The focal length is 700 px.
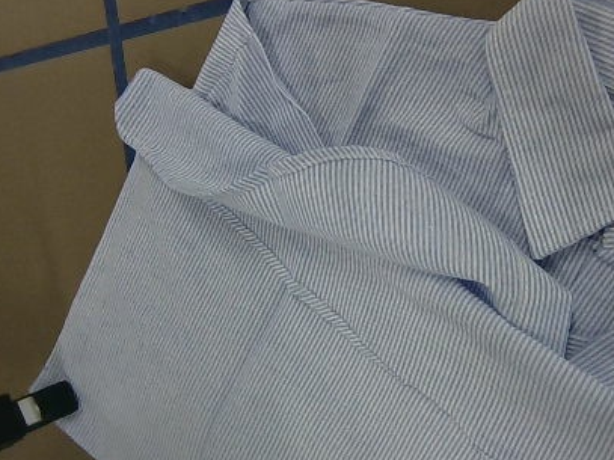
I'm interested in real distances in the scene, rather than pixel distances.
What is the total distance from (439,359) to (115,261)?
0.22 metres

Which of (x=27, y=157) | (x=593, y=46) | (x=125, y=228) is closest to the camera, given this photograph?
(x=593, y=46)

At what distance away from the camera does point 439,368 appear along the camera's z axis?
1.116ft

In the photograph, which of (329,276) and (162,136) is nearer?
(329,276)

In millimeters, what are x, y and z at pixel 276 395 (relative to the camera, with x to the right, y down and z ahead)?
(-17, 93, 395)

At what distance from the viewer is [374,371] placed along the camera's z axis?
0.36 m

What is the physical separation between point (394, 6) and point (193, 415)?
0.26 metres

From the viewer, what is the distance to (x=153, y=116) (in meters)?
0.41

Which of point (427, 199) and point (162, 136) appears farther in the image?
point (162, 136)

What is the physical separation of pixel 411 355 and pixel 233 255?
11.5cm

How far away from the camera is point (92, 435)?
18.72 inches

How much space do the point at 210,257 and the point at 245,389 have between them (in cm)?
7.9

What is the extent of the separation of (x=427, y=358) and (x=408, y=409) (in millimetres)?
32

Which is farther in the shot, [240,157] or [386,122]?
[240,157]

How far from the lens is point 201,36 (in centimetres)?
39.3

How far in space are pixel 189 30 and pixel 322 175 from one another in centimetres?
12.8

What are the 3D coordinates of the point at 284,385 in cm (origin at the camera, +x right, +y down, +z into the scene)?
(-1.2, 8.7, 39.2)

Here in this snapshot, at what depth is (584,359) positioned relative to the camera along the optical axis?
0.31m

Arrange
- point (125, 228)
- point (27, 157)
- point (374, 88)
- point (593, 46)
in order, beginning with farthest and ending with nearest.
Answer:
point (27, 157) > point (125, 228) > point (374, 88) > point (593, 46)

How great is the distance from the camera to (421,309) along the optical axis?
1.099ft

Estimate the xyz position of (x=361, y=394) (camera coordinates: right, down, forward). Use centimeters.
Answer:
(2.9, 8.7, 36.9)

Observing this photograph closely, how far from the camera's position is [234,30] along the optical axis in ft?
1.20

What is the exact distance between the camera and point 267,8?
35.9cm
